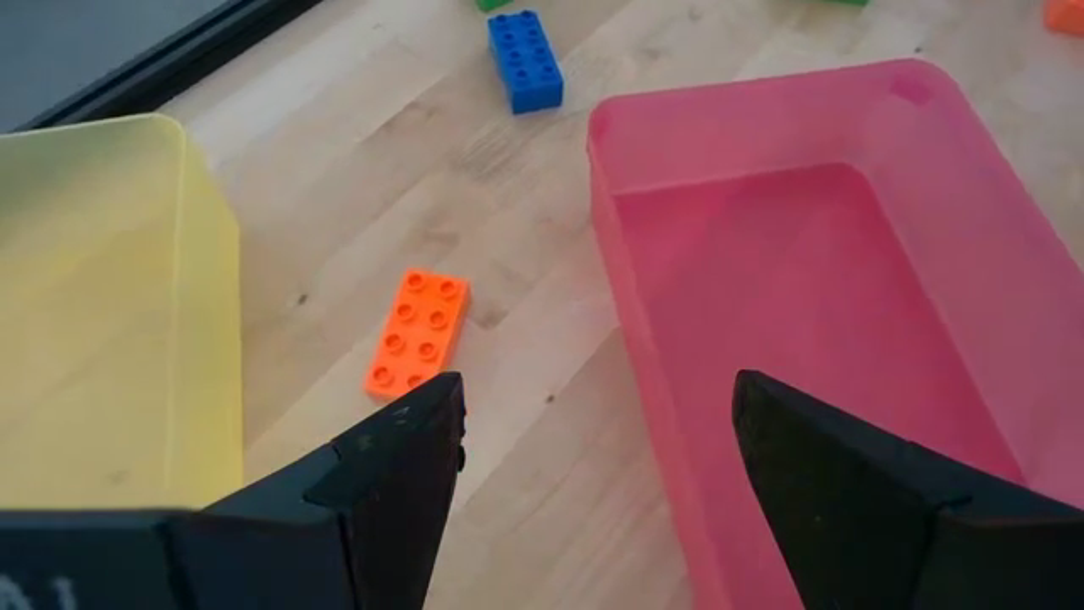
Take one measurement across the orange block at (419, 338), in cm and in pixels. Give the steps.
Actual size ≈ 3.4 cm
Endpoints: (385, 325), (453, 351)
Size in pixels = √((453 - 385)² + (351 - 325)²) = 73 px
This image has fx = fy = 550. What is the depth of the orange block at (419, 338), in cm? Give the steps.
Depth = focal length · actual size / size in pixels = 550 · 3.4 / 73 = 25.6 cm
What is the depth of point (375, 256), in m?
0.29
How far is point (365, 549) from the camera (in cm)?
6.5
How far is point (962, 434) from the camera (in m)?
0.26
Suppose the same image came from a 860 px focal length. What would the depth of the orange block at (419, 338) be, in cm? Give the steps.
Depth = focal length · actual size / size in pixels = 860 · 3.4 / 73 = 40.1 cm
